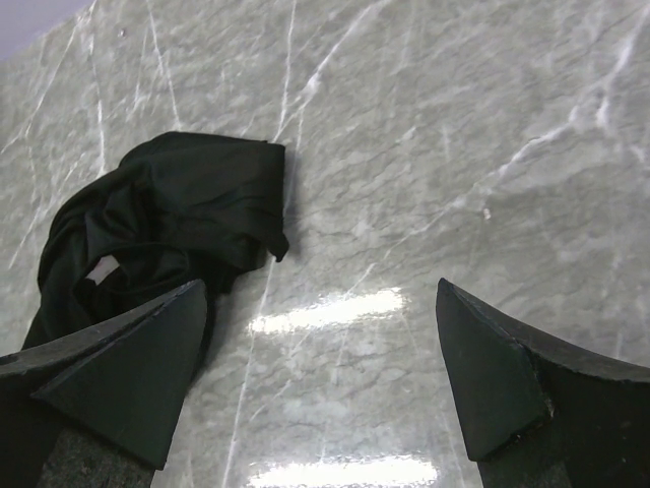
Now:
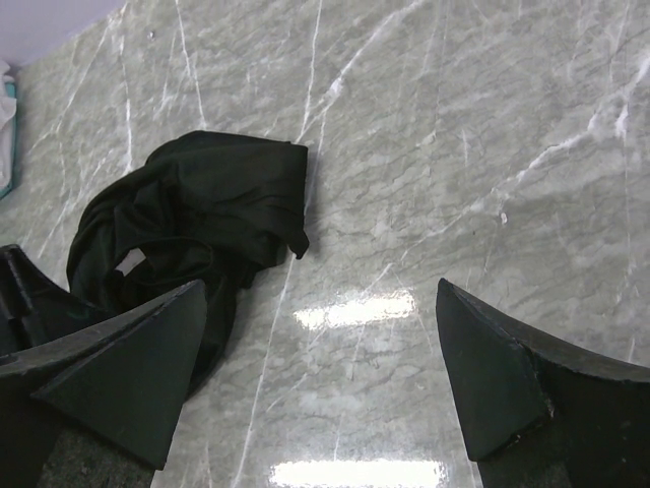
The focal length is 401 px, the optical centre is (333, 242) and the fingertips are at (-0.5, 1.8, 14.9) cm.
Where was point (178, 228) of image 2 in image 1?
[152, 233]
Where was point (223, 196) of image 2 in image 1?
[199, 199]
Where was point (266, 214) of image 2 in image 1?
[244, 217]
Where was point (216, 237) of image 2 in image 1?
[192, 241]
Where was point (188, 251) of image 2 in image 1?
[163, 257]
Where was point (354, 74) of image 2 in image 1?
[331, 70]
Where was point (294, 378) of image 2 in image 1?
[277, 385]
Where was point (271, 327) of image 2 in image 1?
[253, 333]
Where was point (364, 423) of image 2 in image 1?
[350, 429]
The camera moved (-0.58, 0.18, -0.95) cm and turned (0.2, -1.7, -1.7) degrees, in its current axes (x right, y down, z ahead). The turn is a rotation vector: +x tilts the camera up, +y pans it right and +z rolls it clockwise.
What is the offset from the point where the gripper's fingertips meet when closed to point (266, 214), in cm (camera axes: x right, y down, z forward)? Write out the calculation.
Match in image 1: (244, 217)
Lens distortion: small
Without the rotation = (244, 217) rotated by (-0.2, 1.7, 1.7) degrees = (257, 216)
Parallax in x = 257 − 266 = -9 px, too small to triangulate
Depth by eye ≈ 30.2 cm
Right of the camera = (x − centre x) × depth ÷ focal length = (266 − 333) × 30.2 ÷ 401 = -5.0 cm
Down from the camera = (y − centre y) × depth ÷ focal length = (214 − 242) × 30.2 ÷ 401 = -2.1 cm
Offset = (right, down, depth) − fingertips = (-5.0, -2.1, 30.2) − (-0.5, 1.8, 14.9) = (-4.5, -3.9, 15.3) cm
Between the fingers? no
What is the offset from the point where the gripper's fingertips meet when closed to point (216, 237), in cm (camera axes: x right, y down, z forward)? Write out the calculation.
Match in image 1: (192, 241)
Lens distortion: small
Without the rotation = (192, 241) rotated by (-0.2, 1.7, 1.7) degrees = (205, 238)
Parallax in x = 205 − 216 = -11 px
Pixels from centre = 205 − 333 = -128 px
Depth = (focal length × move right − pixels from centre × move ahead) ÷ parallax = (401 × (-0.58) − (-128) × (-0.95)) ÷ (-11) = (-232.58 − 121.6) ÷ (-11) = -354.18 ÷ (-11) = 32.2 cm
Right of the camera = (x − centre x) × depth ÷ focal length = (216 − 333) × 32.2 ÷ 401 = -9.4 cm
Down from the camera = (y − centre y) × depth ÷ focal length = (237 − 242) × 32.2 ÷ 401 = -0.4 cm
Offset = (right, down, depth) − fingertips = (-9.4, -0.4, 32.2) − (-0.5, 1.8, 14.9) = (-8.9, -2.2, 17.3) cm
Between the fingers? no
